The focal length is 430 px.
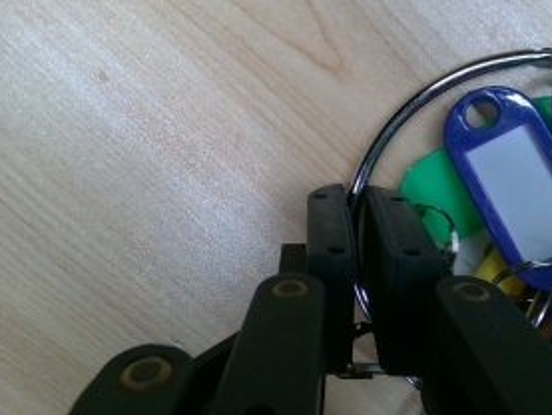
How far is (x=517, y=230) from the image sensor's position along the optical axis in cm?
9.5

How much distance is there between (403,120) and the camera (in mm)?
100

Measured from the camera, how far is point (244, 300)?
0.115 m

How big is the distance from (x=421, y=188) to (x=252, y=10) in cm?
5.7

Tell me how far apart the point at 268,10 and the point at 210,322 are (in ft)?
0.260

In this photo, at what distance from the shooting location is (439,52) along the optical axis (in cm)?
9.7

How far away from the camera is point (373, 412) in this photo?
0.119 m

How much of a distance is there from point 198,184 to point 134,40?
0.036 m

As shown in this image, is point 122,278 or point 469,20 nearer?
point 469,20

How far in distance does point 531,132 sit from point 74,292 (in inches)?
4.72

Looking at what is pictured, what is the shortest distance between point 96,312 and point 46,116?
2.03 inches

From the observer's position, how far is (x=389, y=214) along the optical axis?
0.263 ft

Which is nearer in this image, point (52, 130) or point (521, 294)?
point (521, 294)

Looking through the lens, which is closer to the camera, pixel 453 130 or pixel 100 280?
pixel 453 130

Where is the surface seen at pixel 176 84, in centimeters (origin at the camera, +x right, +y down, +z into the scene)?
(-2.3, -2.9, 10.5)

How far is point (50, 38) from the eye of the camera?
0.106m

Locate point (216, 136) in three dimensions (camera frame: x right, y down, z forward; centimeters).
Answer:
(-1.4, -1.7, 10.7)

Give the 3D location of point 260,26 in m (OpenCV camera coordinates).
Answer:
(-0.003, -0.041, 0.100)

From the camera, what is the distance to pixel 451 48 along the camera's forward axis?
0.097 m

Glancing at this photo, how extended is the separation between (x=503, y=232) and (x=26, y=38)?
0.119 m

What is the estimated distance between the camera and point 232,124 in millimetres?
106
